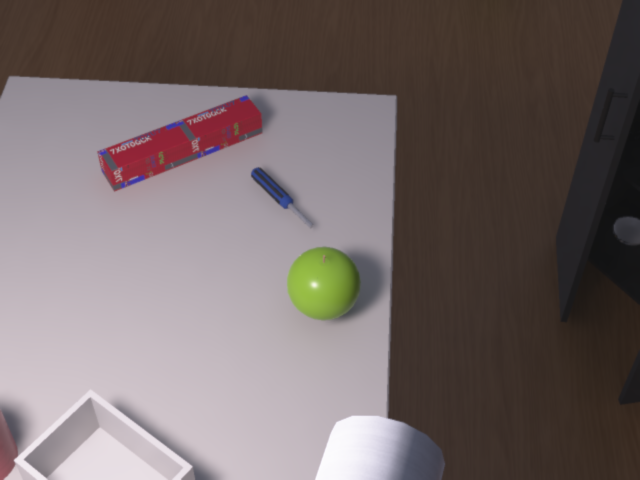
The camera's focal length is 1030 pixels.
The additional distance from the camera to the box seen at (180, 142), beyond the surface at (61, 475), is 0.26 metres.
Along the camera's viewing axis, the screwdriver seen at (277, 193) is 1.26 metres out.
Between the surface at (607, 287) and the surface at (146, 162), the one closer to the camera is the surface at (146, 162).
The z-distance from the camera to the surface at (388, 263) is 1.21 metres.
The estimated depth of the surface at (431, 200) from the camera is 2.53 metres.
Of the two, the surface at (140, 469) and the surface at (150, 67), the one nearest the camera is the surface at (140, 469).
